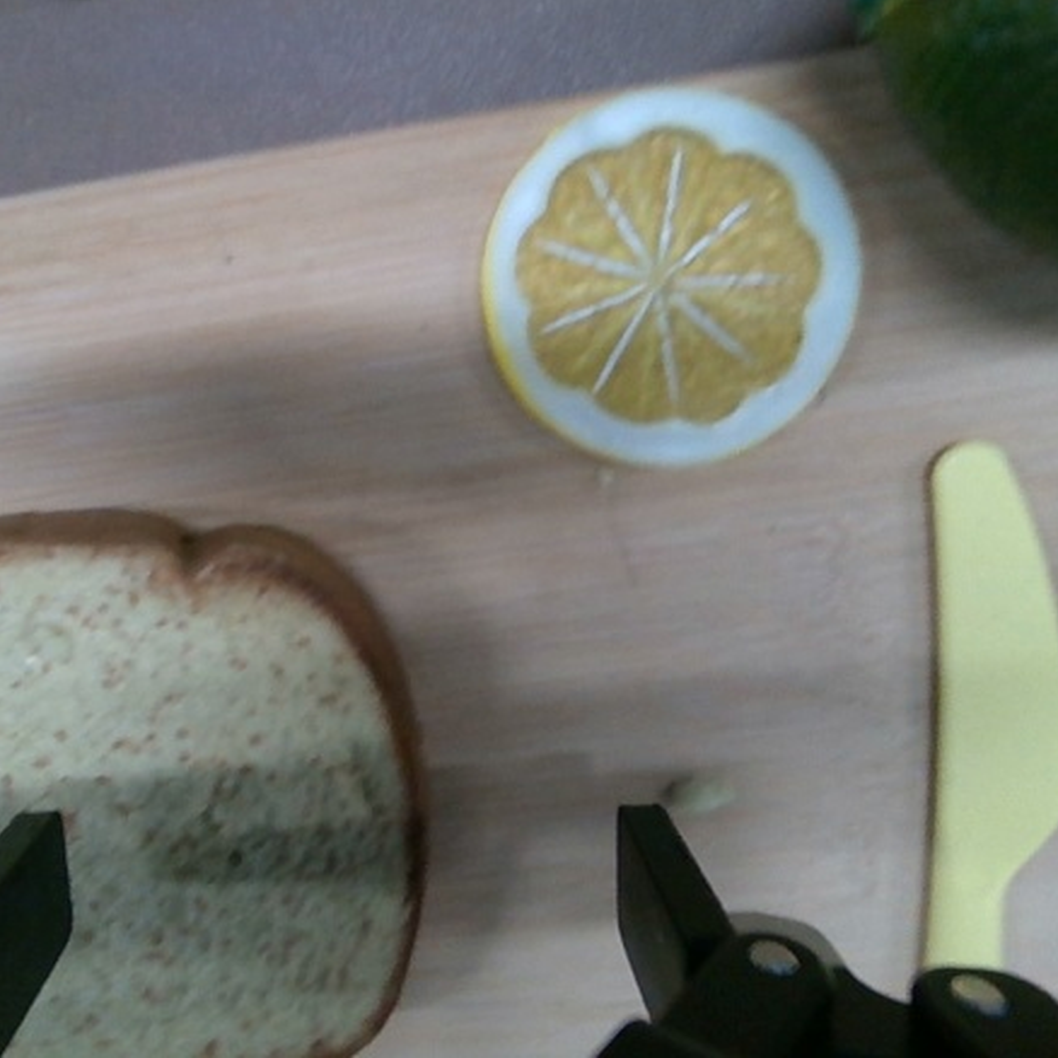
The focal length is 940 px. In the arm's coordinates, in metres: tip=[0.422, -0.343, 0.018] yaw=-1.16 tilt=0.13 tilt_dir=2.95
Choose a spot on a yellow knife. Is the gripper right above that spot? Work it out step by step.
Yellow knife: at (1006, 694)
Going straight down, the gripper lands at: (344, 822)
Gap right in the picture: about 0.113 m
Gap up in the picture: about 0.023 m
Picture right, in the arm's axes = (cos(yaw), sin(yaw)) = (cos(-1.16), sin(-1.16)) = (0.399, -0.917)
Picture up, in the arm's axes = (-sin(yaw), cos(yaw)) = (0.917, 0.399)
Move = gap right * picture right + gap up * picture up = 0.113 * (0.399, -0.917) + 0.023 * (0.917, 0.399) = (0.066, -0.094) m
Target = tip + move = (0.422, -0.343) + (0.066, -0.094) = (0.488, -0.437) m
Length of the move = sqrt(0.066^2 + (-0.094)^2) = 0.115 m
Lined up (within 0.02 m)? 0.115 >= 0.02, so no
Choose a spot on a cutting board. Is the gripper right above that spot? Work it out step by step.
Cutting board: at (233, 339)
Going straight down, the gripper lands at: (344, 822)
Gap right in the picture: about -0.018 m
Gap up in the picture: about 0.084 m
Picture right, in the arm's axes = (cos(yaw), sin(yaw)) = (cos(-1.16), sin(-1.16)) = (0.399, -0.917)
Picture up, in the arm's axes = (-sin(yaw), cos(yaw)) = (0.917, 0.399)
Move = gap right * picture right + gap up * picture up = -0.018 * (0.399, -0.917) + 0.084 * (0.917, 0.399) = (0.070, 0.050) m
Target = tip + move = (0.422, -0.343) + (0.070, 0.050) = (0.492, -0.293) m
Length of the move = sqrt(0.070^2 + 0.050^2) = 0.086 m
Lined up (within 0.02 m)? 0.086 >= 0.02, so no
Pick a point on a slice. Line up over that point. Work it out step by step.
Slice: at (672, 266)
Going straight down, the gripper lands at: (344, 822)
Gap right in the picture: about 0.053 m
Gap up in the picture: about 0.095 m
Picture right, in the arm's axes = (cos(yaw), sin(yaw)) = (cos(-1.16), sin(-1.16)) = (0.399, -0.917)
Picture up, in the arm's axes = (-sin(yaw), cos(yaw)) = (0.917, 0.399)
Move = gap right * picture right + gap up * picture up = 0.053 * (0.399, -0.917) + 0.095 * (0.917, 0.399) = (0.108, -0.011) m
Target = tip + move = (0.422, -0.343) + (0.108, -0.011) = (0.530, -0.354) m
Length of the move = sqrt(0.108^2 + (-0.011)^2) = 0.109 m
Lined up to begin with (within 0.02 m)? 0.109 >= 0.02, so no
